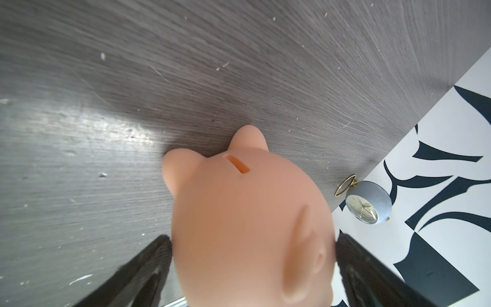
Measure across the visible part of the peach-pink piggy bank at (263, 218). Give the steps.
Actual size ≈ 8.7 cm
Edge pixels: (171, 230), (329, 210)
Size in the image = √((329 − 171)² + (230 − 210)²) = 159 px
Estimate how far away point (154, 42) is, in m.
0.084
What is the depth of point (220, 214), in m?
0.081
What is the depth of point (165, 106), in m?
0.105
